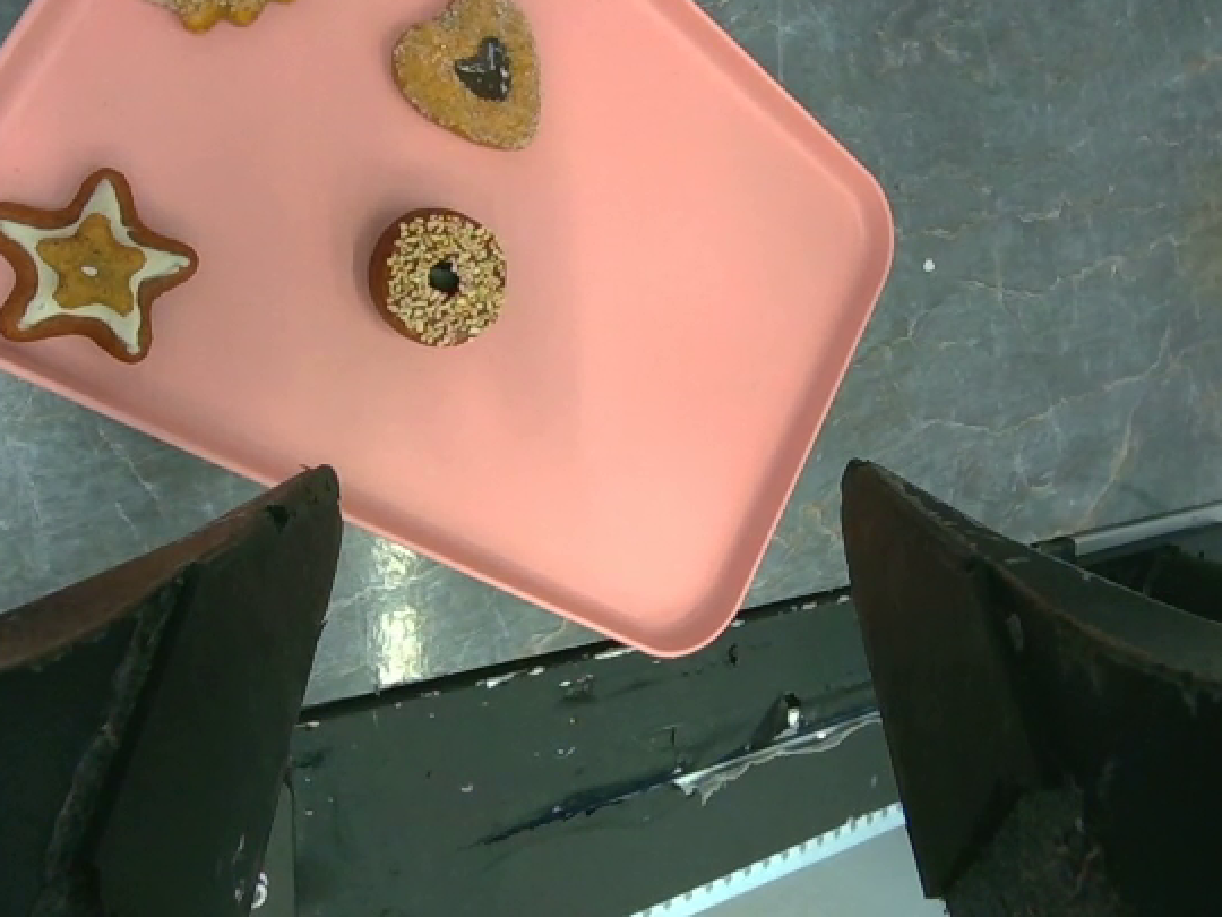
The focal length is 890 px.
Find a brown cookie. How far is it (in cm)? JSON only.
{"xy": [467, 69], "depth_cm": 28.6}
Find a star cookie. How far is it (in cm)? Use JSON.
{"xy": [91, 266], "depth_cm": 23.1}
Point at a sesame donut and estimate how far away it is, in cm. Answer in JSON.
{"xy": [437, 266], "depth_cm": 28.5}
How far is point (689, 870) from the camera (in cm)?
37.5
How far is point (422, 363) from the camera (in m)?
0.298
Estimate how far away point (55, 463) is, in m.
0.249
